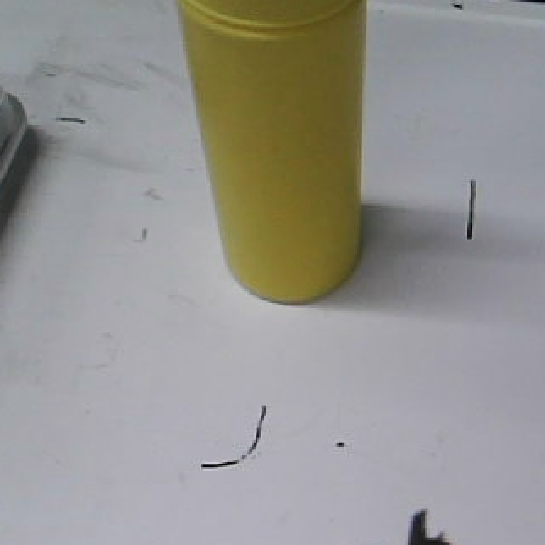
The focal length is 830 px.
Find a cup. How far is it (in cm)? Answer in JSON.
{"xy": [276, 63], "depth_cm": 26.7}
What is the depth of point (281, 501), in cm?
33.2
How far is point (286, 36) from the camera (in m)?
0.26
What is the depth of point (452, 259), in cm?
40.1
